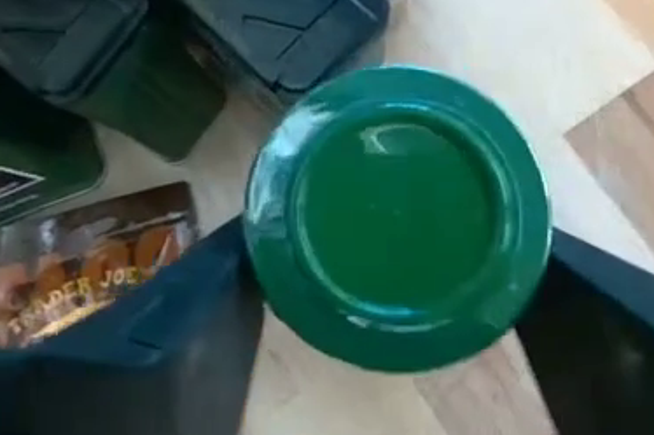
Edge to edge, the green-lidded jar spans four centimetres.
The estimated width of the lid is four centimetres.
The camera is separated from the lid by eight centimetres.
